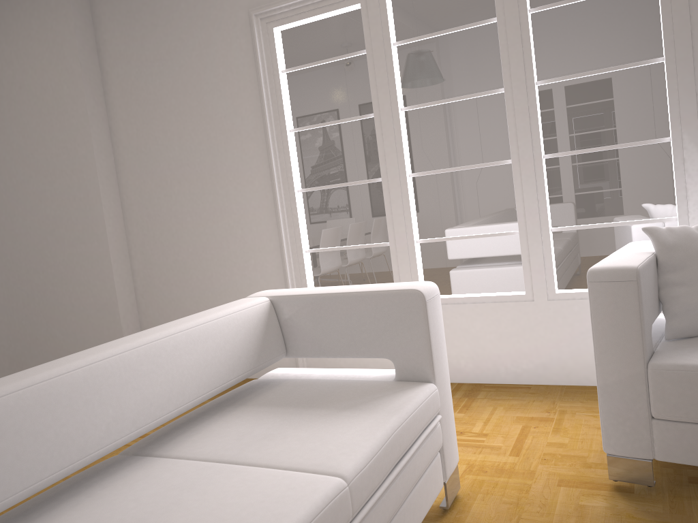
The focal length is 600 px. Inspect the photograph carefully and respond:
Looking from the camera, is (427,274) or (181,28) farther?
(181,28)

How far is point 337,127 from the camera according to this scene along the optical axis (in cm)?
390

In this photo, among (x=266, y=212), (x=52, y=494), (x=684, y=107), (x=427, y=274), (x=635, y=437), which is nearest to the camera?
(x=52, y=494)

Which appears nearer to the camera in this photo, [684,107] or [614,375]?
[614,375]

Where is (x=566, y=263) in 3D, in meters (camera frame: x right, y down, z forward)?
(1.22, 0.08, 3.39)

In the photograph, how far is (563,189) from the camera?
11.0 feet

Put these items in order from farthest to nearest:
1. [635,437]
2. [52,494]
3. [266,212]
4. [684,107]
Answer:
[266,212] → [684,107] → [635,437] → [52,494]

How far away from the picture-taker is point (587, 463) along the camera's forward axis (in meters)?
2.48

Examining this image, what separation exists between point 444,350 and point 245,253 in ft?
7.55

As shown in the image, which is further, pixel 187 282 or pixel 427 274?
pixel 187 282

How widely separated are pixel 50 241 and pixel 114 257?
0.66 meters

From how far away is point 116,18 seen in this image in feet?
14.8

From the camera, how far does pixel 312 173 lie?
402 centimetres

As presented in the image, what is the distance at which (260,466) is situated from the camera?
63.8 inches

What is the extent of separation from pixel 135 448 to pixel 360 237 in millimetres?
2295

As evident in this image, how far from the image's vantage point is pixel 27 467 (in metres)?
1.41

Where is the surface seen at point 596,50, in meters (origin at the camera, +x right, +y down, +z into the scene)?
(1.31, -1.05, 3.19)

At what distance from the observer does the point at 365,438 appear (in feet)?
5.63

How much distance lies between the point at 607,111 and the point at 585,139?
0.59 feet

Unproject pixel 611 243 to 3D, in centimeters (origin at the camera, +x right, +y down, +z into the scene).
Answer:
(142, -3, 328)

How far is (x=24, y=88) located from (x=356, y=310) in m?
3.90

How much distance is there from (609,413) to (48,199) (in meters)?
4.36

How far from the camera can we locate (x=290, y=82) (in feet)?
13.1
